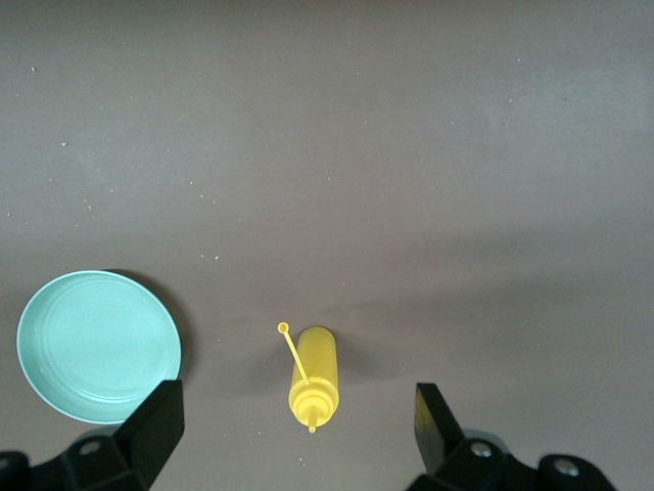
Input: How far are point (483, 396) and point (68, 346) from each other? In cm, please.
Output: 54.1 centimeters
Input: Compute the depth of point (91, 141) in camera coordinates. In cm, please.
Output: 46.7 centimeters
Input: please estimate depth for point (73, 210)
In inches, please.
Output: 18.9 inches
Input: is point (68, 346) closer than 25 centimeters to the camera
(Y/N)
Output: N
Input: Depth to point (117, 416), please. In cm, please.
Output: 49.9 centimeters
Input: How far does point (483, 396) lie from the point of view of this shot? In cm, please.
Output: 51.9 centimeters
